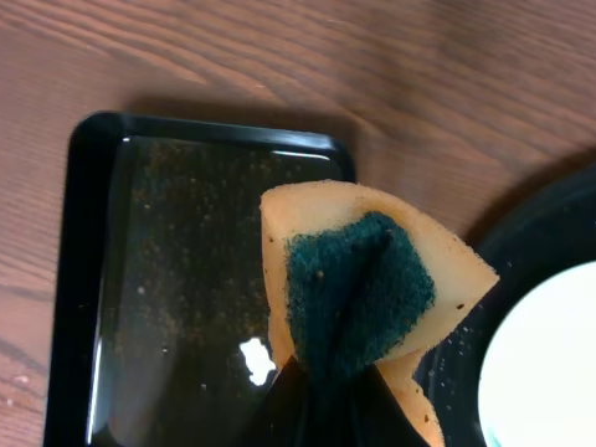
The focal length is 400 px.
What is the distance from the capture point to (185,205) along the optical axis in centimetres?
30.6

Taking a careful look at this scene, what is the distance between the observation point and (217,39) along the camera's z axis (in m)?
0.30

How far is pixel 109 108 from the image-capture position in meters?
0.32

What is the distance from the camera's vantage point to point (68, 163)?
10.95 inches

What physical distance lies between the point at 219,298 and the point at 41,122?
0.629ft

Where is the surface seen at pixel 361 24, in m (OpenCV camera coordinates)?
(0.047, -0.145, 0.291)

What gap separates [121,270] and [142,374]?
0.08 meters

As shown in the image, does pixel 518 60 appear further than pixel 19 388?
No

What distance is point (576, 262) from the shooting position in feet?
0.89

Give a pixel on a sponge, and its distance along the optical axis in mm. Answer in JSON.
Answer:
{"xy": [363, 291], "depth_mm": 81}

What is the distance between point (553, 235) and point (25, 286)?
397 millimetres

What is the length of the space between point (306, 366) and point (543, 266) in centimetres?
26.2

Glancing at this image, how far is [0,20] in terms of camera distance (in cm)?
32.4

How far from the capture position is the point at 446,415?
0.937 ft

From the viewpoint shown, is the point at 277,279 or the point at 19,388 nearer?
the point at 277,279

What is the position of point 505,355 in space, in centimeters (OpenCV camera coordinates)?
(14.8, 9.4, 27.4)

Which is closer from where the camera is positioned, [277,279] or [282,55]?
[277,279]

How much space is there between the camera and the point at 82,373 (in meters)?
0.31
